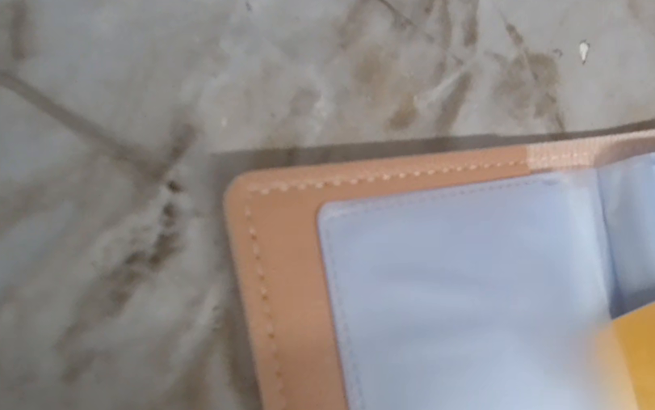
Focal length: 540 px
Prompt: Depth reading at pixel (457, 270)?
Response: Around 0.099 metres

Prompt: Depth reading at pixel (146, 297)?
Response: Around 0.092 metres

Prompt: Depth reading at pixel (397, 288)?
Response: Around 0.097 metres

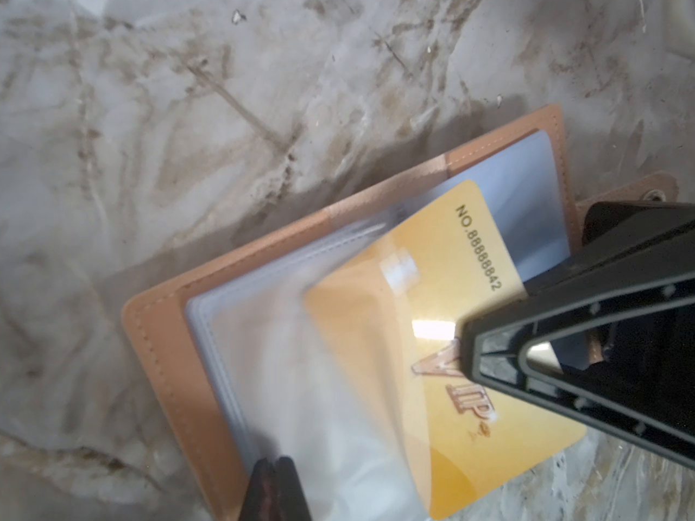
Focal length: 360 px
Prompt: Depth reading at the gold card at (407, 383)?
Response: Around 0.109 metres

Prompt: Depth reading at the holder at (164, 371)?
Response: Around 0.082 metres

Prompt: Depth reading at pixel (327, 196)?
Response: Around 0.112 metres

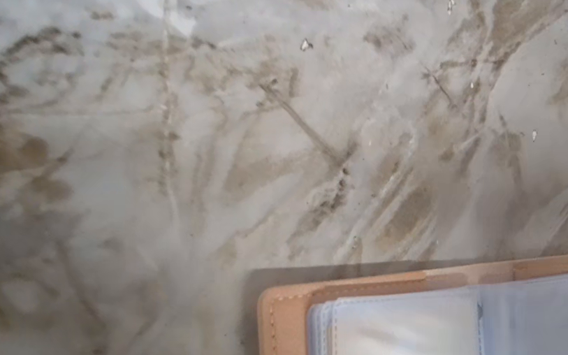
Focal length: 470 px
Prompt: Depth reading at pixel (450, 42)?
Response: Around 0.168 metres

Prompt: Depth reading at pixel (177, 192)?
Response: Around 0.125 metres

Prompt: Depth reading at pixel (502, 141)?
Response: Around 0.172 metres

